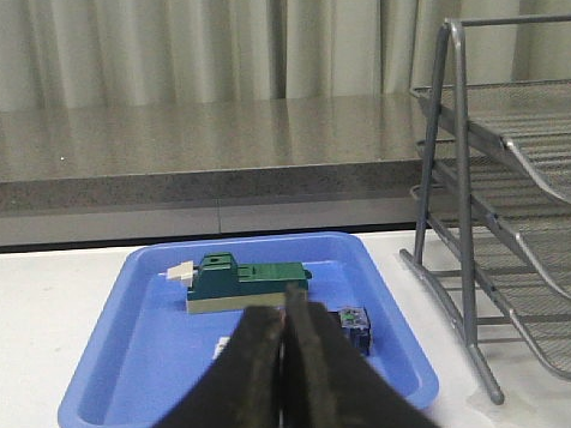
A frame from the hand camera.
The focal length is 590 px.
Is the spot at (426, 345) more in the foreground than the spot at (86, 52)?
Yes.
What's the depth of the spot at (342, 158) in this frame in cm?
75.9cm.
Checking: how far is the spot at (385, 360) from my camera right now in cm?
48.3cm.
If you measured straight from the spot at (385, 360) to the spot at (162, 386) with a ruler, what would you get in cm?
18.1cm.
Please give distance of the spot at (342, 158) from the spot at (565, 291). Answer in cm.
42.0cm.
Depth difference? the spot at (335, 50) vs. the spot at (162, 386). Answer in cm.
80.1cm.
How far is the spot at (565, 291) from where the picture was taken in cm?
36.9cm.
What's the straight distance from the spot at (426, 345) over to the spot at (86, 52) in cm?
102.3cm.
